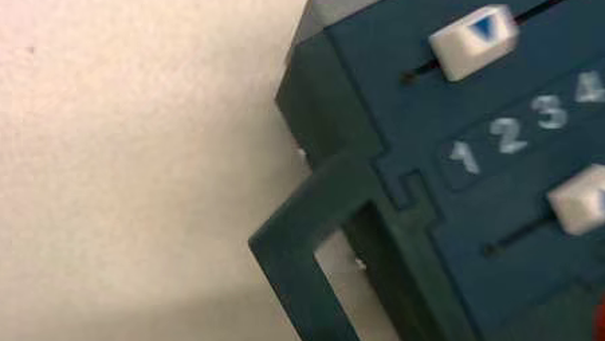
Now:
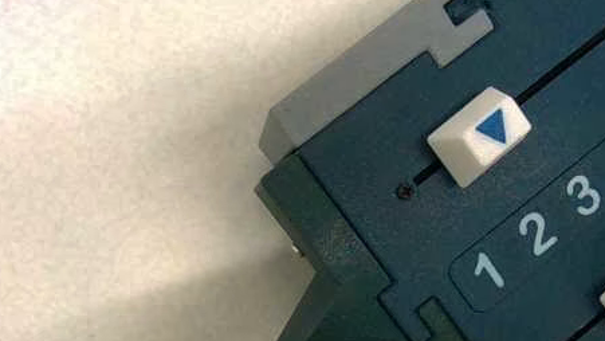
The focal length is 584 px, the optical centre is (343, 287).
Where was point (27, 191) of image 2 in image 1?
out of view
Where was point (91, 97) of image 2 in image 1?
out of view
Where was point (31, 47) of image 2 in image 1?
out of view
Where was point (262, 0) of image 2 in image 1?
out of view
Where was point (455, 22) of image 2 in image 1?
out of view
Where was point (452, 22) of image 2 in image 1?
out of view
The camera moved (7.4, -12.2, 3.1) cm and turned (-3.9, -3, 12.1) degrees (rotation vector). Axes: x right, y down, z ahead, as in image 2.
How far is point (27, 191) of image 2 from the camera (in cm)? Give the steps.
Match in image 1: out of view, so can't triangulate
Depth ≈ 19.6 cm
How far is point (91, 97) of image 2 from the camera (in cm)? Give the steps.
Match in image 1: out of view, so can't triangulate
Depth ≈ 19.5 cm
